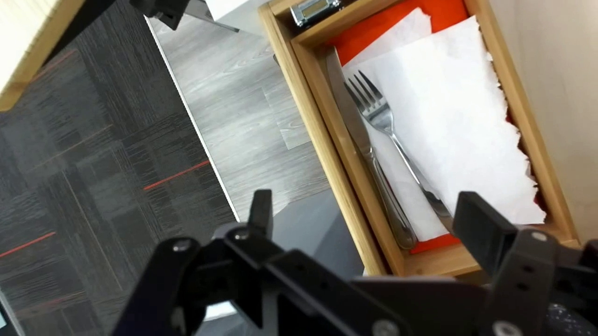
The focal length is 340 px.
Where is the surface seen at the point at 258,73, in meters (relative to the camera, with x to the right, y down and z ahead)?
(-0.145, -0.318, 1.143)

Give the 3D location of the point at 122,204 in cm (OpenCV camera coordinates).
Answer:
(-75.0, 15.3, 144.1)

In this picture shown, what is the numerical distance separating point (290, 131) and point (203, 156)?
1.159 feet

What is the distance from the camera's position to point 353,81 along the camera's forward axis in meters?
0.351

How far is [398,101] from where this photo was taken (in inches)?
13.35

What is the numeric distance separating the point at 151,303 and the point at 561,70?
36.1cm

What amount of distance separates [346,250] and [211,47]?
0.846 meters

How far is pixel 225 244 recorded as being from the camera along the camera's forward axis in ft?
0.372

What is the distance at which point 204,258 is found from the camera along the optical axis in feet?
0.365

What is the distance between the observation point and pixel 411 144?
0.345 metres

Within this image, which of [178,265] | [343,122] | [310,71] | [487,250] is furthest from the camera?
[343,122]

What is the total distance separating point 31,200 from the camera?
160.1 cm

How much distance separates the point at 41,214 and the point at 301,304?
77.00 inches

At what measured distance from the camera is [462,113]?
0.319m

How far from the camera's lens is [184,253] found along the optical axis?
10.3cm

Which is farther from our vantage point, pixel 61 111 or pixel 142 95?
pixel 61 111

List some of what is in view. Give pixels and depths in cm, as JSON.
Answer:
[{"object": "fork", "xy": [402, 152], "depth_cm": 35.1}]
